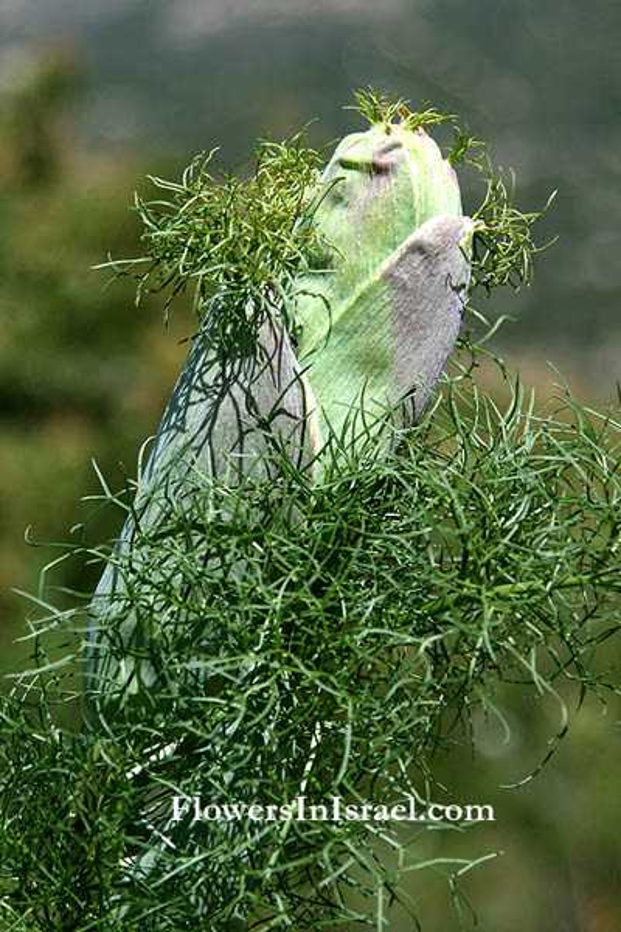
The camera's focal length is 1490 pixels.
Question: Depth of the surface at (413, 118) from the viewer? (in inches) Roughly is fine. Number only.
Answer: 15

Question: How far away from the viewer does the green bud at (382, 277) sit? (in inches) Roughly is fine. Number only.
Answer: 15

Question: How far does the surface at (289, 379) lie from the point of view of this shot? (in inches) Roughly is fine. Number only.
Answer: 15

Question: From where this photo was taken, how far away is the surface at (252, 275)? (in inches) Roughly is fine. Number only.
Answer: 15

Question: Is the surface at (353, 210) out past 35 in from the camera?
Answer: nope

